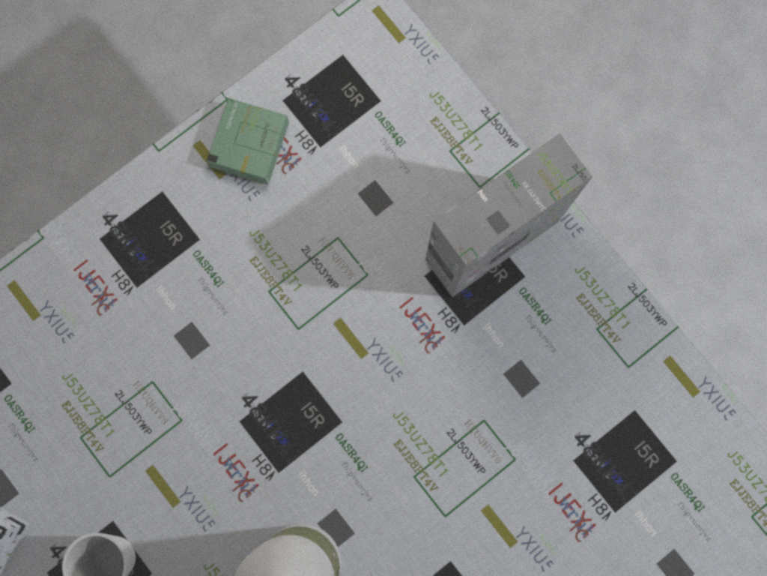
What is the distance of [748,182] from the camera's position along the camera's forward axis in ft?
6.212

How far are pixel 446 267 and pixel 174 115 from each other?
0.940m

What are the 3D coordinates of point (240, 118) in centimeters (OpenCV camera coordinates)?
(-16.2, -19.2, 122.9)

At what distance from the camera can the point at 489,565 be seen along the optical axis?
1183 mm

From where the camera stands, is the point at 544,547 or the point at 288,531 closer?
the point at 288,531

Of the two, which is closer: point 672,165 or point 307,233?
point 307,233

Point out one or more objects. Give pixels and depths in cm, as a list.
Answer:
- cup (99,556): 118.1 cm

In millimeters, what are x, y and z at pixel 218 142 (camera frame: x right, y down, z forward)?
(-187, -165, 1225)

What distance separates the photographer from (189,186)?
1246 millimetres

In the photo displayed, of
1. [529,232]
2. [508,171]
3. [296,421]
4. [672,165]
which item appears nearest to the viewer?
[508,171]

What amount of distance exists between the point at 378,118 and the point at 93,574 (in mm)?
599

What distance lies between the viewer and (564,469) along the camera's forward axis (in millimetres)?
1198

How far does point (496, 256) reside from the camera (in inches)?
44.49

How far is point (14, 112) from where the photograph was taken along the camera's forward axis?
6.283ft

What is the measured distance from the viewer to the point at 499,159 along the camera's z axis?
1.250 metres

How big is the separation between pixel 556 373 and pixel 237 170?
427 millimetres

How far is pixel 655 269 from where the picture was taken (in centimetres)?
187.1

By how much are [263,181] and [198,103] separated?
0.738m
